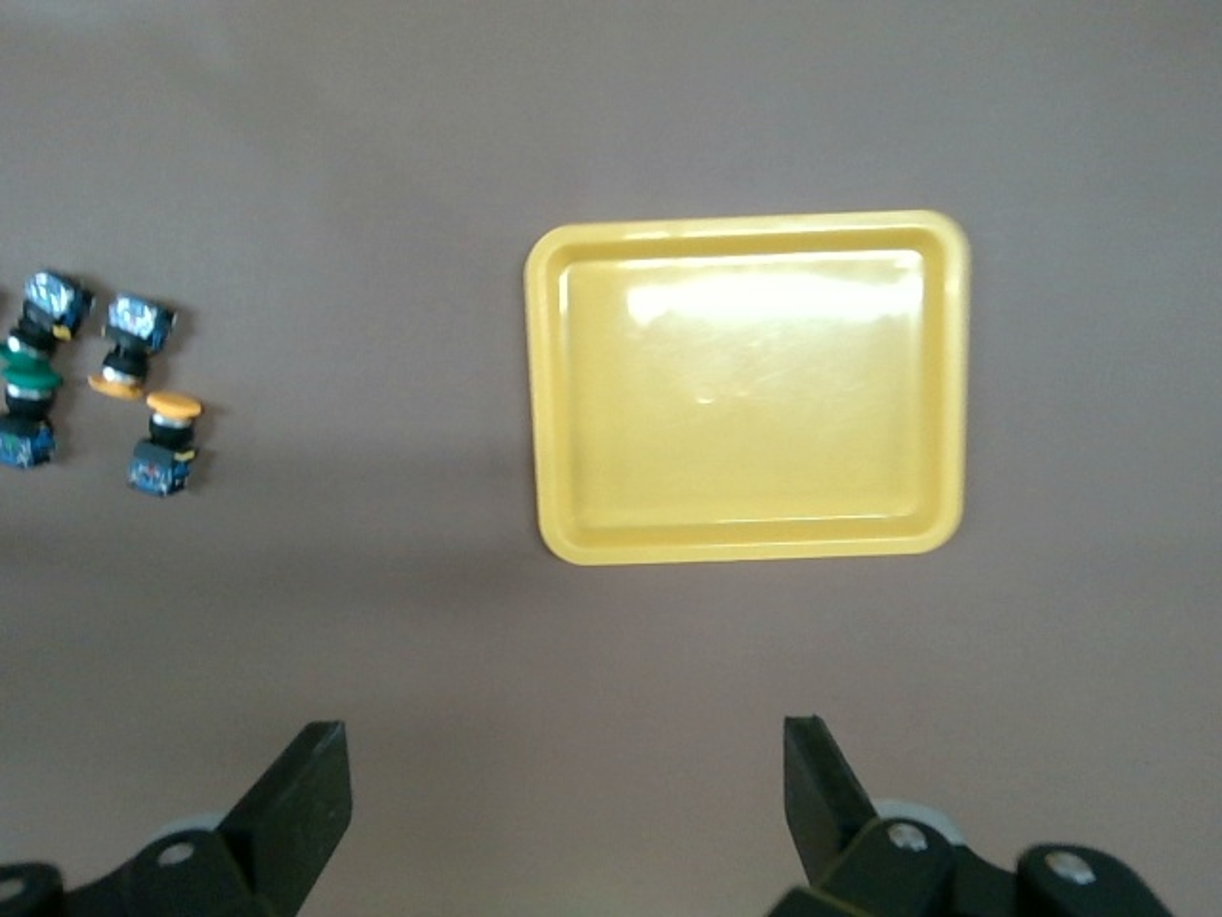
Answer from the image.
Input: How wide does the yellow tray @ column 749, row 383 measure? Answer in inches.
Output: around 13.2 inches
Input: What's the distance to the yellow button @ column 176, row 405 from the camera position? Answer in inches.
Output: around 23.1 inches
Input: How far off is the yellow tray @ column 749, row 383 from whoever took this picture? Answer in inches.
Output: around 23.4 inches
